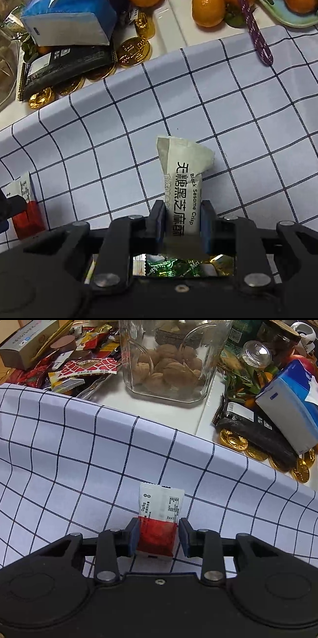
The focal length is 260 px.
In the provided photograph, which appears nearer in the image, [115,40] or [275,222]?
[275,222]

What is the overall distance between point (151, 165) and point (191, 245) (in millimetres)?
122

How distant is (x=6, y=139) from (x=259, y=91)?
0.905 feet

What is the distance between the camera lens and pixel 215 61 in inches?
9.36

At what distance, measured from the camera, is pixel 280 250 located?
0.263ft

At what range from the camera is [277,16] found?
8.89 inches

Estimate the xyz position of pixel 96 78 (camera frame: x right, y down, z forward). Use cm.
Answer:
(-7.0, -8.9, 27.2)

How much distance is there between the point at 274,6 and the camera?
236mm

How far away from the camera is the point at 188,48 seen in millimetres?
232

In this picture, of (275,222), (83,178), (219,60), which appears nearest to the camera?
(275,222)

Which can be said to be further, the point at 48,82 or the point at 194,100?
the point at 48,82

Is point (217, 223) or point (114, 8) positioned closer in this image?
point (217, 223)

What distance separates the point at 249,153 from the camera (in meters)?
0.222

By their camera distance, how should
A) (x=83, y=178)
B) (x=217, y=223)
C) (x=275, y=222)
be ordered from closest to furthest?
(x=217, y=223)
(x=275, y=222)
(x=83, y=178)

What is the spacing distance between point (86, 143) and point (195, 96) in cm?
12.3

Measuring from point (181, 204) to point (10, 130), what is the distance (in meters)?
0.225

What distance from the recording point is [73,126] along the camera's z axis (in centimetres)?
26.0

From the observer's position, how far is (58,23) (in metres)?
0.229

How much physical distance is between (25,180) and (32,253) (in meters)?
0.237

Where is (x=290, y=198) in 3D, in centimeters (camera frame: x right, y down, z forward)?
(11.4, 3.6, 20.3)

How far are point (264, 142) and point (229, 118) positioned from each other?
3.9 centimetres

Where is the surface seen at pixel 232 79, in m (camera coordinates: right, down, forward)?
(0.072, -0.079, 0.240)

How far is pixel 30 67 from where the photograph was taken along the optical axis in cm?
29.6
